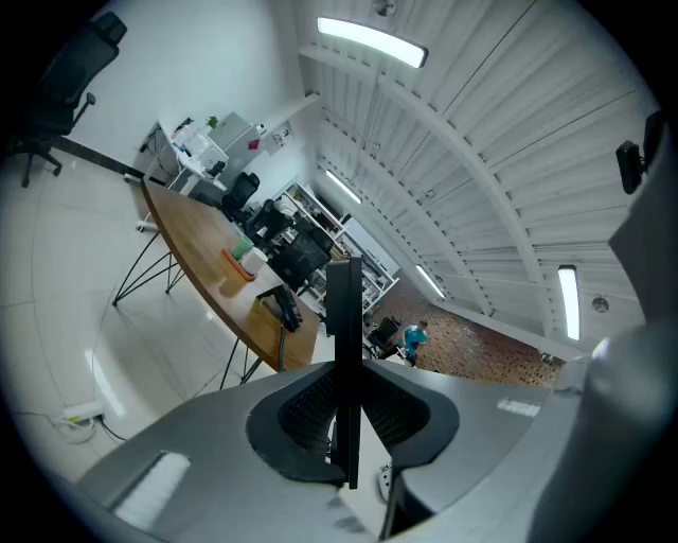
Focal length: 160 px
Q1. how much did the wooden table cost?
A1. can't tell from a photo

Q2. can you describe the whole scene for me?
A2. it's a tilted fisheye view of an office-like room with a glossy pale floor, a wooden table on thin black legs, and several black office chairs. a white ribbed ceiling with long bright lights curves over the right side, and a person in blue-green clothes is in the background near a brick-patterned area. the grey and black parts of a gripper fill the bottom of the view.

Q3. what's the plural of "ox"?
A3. oxen

Q4. In this photo, does the point at (285, 305) lie less than 35 cm from the point the shot was taken from?
A4. no

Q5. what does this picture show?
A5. a wide fisheye view from a gripper of a bright workspace with a wooden table, office chairs and shelves.

